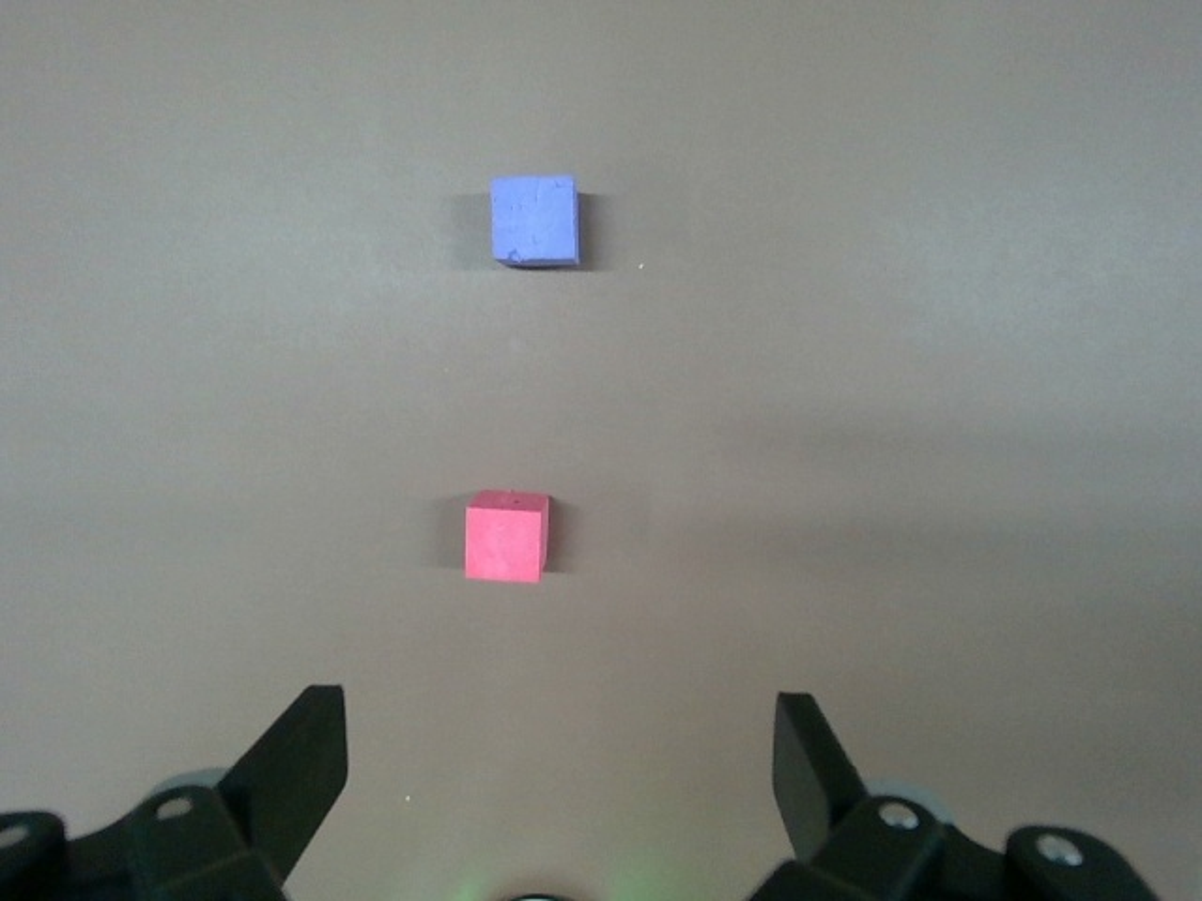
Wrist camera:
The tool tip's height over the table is 18.2 in.
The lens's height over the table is 24.1 in.
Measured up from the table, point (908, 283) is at 0.0 in.
